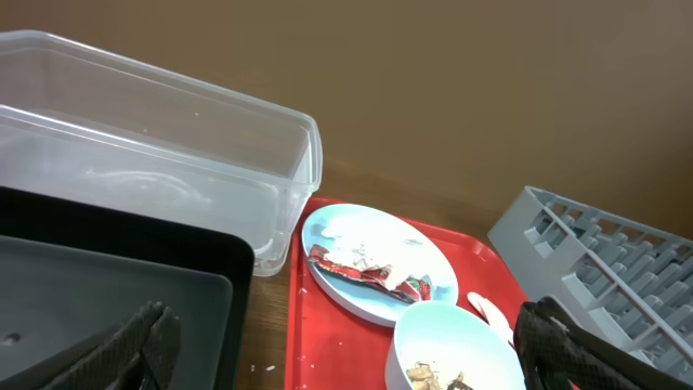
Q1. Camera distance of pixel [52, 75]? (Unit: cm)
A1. The z-distance from the camera to pixel [52, 75] is 37.8 centimeters.

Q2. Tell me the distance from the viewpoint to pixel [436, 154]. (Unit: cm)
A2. The camera is separated from pixel [436, 154] by 63.8 centimeters.

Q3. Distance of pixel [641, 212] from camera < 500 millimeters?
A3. No.

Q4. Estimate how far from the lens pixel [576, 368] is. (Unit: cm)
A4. Measured from the camera, pixel [576, 368] is 7.0 centimeters away.

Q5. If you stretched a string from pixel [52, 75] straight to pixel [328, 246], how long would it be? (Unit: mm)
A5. The straight-line distance between pixel [52, 75] and pixel [328, 246] is 354 millimeters.

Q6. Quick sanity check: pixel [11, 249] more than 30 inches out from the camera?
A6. No.

